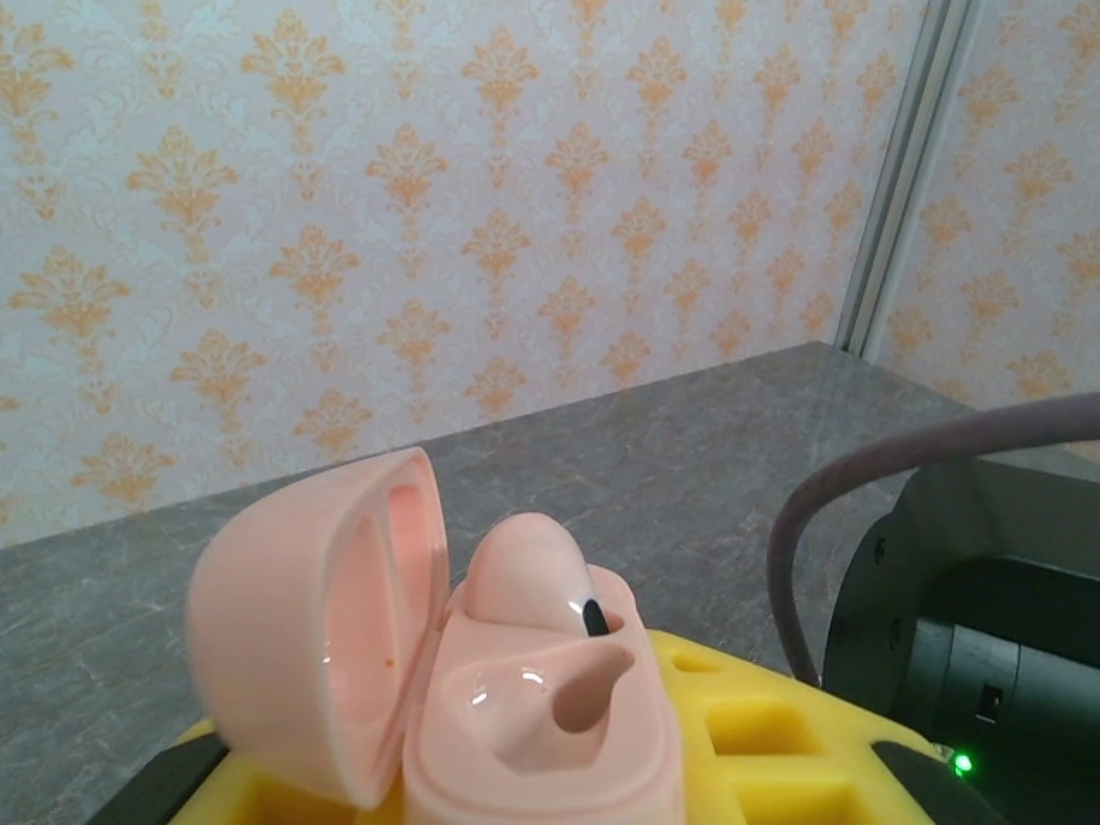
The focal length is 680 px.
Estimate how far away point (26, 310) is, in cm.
39.0
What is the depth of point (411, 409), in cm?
55.8
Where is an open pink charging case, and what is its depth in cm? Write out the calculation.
Pixel: (518, 729)
Opposite edges: (188, 636), (645, 636)
Size in the image = 645 - 188 = 457 px
Physical size ≈ 4.6 cm
Depth = focal length · physical size / size in the image = 680 · 4.6 / 457 = 6.8 cm
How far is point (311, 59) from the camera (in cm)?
41.1
